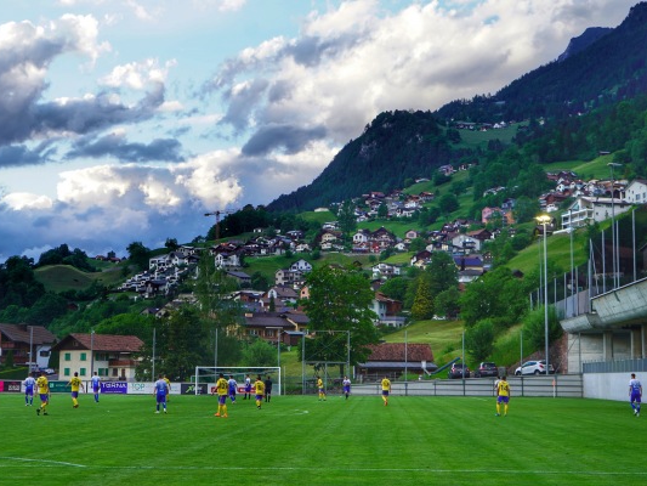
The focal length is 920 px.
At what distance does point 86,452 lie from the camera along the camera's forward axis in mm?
23660

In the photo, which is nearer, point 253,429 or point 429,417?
point 253,429

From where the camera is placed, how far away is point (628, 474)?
20.1 m

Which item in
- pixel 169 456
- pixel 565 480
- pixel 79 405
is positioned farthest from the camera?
pixel 79 405

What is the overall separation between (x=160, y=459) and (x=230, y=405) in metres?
36.4

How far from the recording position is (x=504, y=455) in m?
23.7

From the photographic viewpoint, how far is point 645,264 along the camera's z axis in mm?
61015

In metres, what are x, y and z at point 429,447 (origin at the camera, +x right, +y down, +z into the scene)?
(2.92, 5.66, 25.61)

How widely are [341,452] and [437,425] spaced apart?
11866 mm

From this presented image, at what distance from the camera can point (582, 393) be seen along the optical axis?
74.3 m

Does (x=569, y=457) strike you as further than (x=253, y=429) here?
No

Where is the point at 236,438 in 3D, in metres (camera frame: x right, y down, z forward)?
(-2.74, 6.11, 28.91)

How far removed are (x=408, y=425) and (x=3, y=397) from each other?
47.6 m

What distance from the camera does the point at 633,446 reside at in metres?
26.7

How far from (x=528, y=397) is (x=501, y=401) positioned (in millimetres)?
30829

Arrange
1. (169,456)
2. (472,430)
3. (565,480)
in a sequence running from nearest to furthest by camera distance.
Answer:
(565,480) < (169,456) < (472,430)

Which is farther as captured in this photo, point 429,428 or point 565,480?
point 429,428

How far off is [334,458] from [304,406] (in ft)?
109

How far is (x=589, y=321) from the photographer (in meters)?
75.7

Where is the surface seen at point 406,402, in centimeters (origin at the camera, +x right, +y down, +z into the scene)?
(552, 1068, 6190)

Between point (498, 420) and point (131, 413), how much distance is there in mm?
17640

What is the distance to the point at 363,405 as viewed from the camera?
2256 inches

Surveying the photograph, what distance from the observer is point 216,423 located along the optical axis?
36627mm
